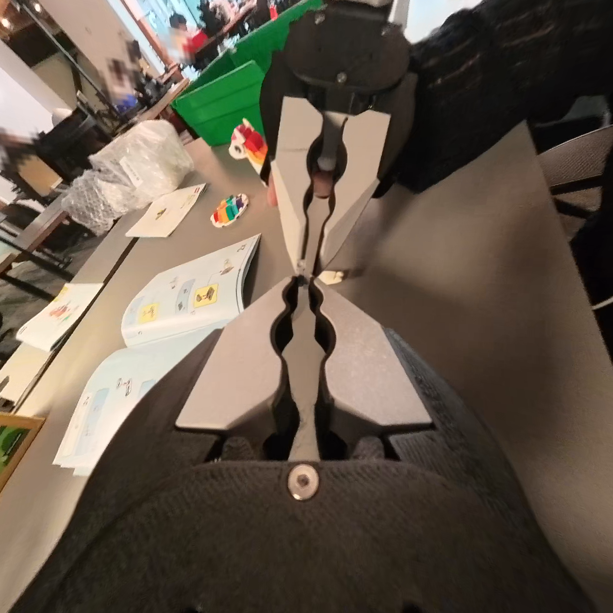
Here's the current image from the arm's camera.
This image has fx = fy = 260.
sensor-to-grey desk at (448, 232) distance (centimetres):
19.9
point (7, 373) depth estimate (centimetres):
42.9
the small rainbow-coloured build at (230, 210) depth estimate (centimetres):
36.2
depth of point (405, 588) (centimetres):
3.8
